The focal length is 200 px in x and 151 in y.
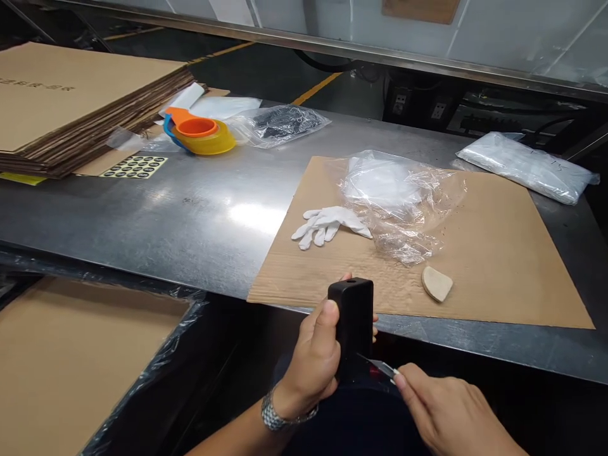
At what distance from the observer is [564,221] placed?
11.78 inches

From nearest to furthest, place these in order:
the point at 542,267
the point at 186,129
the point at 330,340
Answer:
the point at 330,340 < the point at 542,267 < the point at 186,129

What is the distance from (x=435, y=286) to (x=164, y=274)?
43.3 centimetres

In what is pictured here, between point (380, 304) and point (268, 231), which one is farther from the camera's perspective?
point (268, 231)

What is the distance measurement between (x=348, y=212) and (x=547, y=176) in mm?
495

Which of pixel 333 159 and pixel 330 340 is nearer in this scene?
pixel 330 340

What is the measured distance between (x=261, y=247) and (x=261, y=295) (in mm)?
104

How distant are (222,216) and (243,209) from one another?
40 millimetres

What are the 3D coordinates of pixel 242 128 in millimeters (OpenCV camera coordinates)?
(-140, -321, 561)

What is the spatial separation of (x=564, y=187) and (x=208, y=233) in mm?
762

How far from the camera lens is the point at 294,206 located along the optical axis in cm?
43.3

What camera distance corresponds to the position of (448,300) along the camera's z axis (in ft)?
0.880

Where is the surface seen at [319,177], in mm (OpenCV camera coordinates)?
(35, -152, 465)

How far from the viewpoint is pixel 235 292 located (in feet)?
1.175

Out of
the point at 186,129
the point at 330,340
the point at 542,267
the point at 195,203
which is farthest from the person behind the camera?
the point at 186,129

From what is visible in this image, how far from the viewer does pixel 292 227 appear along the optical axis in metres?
0.406

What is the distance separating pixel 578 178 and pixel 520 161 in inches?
5.45

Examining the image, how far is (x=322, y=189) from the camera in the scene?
1.450 feet

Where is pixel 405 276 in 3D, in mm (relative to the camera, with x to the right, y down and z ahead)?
(167, 110, 306)

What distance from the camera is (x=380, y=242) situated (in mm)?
320

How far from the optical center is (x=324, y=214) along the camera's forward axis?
381 mm

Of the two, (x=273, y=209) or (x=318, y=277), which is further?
(x=273, y=209)

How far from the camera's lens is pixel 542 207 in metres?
0.325
